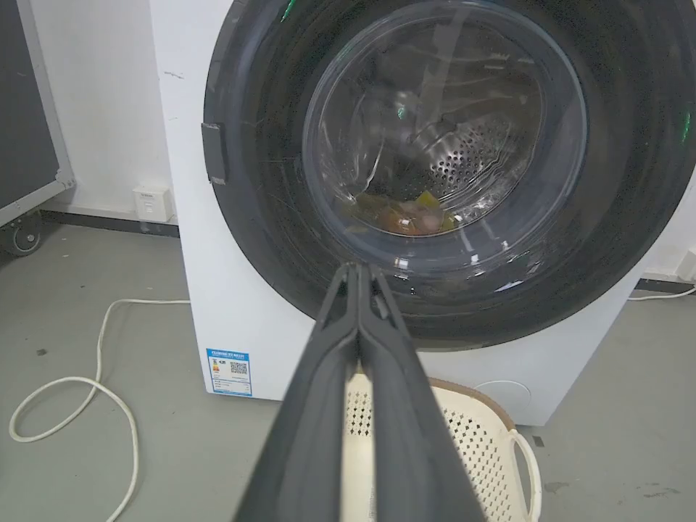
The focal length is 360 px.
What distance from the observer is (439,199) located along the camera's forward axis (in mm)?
457

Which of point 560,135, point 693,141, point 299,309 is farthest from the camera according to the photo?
point 299,309

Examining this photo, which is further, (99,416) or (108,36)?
(108,36)

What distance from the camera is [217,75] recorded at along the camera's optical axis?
0.339 meters

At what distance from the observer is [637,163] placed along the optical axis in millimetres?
337

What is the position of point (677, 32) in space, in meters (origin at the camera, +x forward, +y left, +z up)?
(0.267, -0.277, 0.192)

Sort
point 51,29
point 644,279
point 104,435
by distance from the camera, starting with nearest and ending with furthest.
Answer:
1. point 104,435
2. point 51,29
3. point 644,279

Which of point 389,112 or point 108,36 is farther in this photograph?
point 108,36

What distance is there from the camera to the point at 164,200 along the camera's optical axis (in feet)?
3.458

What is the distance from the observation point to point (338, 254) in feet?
1.488

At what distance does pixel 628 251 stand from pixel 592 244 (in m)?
0.037

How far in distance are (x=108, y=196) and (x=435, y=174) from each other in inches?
41.46

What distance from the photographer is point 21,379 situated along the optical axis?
2.194 feet

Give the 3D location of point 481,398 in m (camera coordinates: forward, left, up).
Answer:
(0.530, -0.201, -0.208)

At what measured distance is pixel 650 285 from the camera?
3.477 ft

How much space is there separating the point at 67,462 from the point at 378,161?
0.655 metres

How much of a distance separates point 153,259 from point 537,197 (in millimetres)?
993

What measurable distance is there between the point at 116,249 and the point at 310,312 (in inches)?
34.11

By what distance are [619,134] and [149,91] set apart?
101.0 cm

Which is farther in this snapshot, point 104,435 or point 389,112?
point 104,435

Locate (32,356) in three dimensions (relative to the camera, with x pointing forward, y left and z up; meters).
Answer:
(0.715, 0.633, -0.191)

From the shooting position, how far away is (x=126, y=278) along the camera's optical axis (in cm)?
94.8

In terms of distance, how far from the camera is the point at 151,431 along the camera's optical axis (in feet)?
1.987
